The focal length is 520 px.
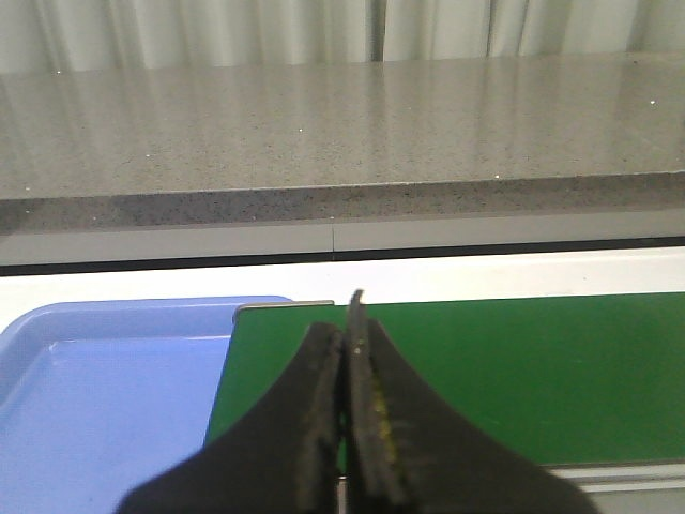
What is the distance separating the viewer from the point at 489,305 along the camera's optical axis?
1.344 ft

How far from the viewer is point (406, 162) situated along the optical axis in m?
0.60

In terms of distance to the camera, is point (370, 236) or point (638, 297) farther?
point (370, 236)

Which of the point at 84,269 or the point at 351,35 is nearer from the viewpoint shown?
the point at 84,269

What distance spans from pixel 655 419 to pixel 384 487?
31.2 cm

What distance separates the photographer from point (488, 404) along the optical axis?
1.068ft

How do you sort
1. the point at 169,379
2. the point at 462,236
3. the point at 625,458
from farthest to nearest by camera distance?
1. the point at 462,236
2. the point at 169,379
3. the point at 625,458

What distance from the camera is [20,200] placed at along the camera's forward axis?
55.5cm

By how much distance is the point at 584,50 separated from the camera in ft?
3.57

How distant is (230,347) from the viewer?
0.38 m

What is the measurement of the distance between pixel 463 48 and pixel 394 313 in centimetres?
81.8

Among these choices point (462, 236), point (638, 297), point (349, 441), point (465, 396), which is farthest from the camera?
point (462, 236)

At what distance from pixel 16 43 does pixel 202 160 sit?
700 millimetres

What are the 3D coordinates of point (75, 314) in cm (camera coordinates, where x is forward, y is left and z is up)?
(48.6, 24.6, -7.4)

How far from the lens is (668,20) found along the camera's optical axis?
3.494 feet

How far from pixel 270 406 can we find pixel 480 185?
50.1 cm

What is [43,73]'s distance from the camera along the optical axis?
1.08m

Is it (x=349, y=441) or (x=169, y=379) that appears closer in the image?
(x=349, y=441)

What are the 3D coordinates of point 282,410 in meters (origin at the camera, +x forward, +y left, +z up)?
(0.079, 0.009, -0.027)

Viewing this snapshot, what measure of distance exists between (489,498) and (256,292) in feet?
1.66

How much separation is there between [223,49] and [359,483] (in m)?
1.10

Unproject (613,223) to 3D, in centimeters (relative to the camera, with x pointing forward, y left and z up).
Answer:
(57.4, -29.3, 1.1)

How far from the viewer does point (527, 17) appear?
104.6 centimetres
